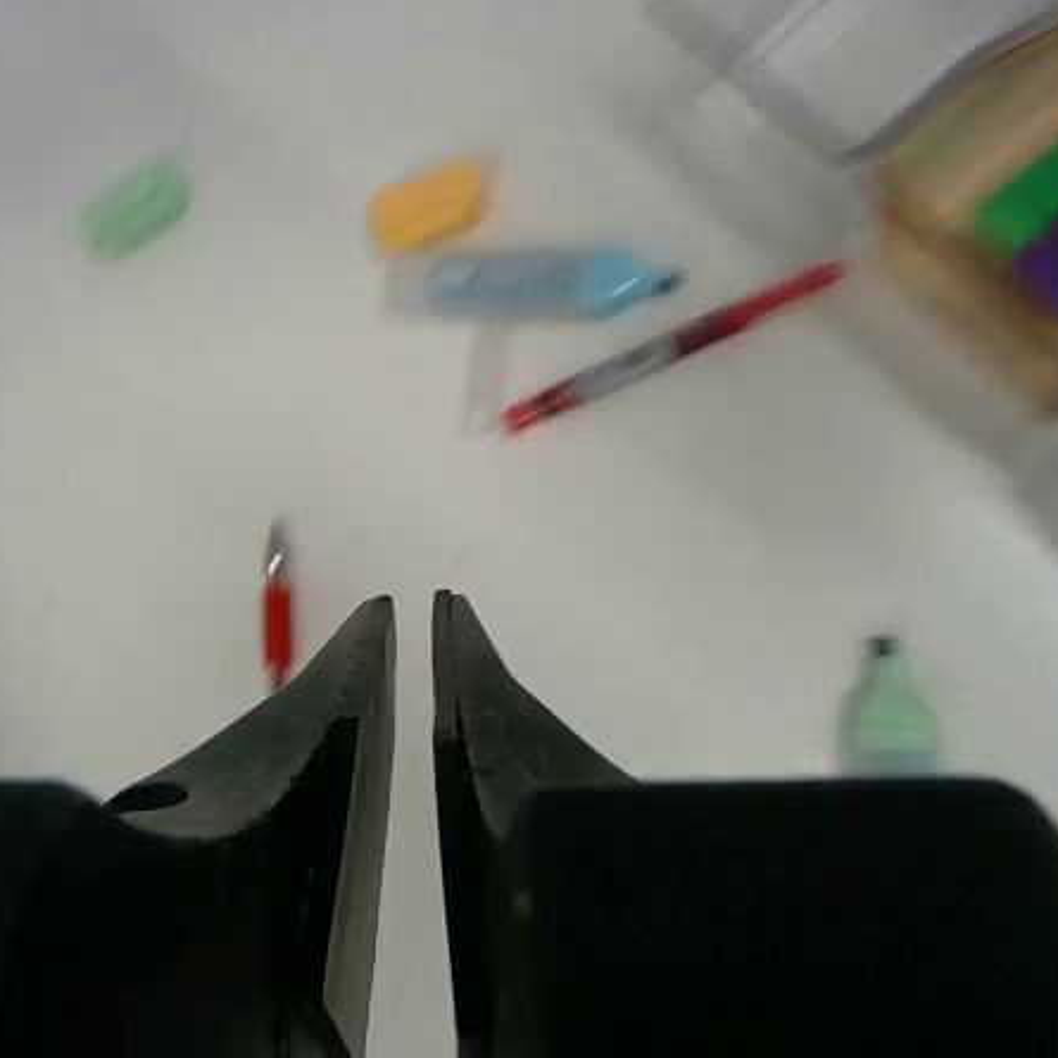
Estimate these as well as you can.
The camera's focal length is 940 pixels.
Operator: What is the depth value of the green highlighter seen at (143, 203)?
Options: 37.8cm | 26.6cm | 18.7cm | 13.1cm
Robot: 37.8cm
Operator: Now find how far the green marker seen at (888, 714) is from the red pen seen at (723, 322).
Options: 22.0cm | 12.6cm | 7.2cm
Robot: 12.6cm
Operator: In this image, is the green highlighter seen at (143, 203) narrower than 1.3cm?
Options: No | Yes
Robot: No
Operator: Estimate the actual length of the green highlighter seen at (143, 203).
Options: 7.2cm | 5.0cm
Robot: 5.0cm
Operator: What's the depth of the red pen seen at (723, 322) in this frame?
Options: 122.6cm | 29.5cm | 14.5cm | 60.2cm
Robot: 29.5cm
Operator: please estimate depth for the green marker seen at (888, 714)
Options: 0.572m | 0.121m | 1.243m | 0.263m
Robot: 0.263m
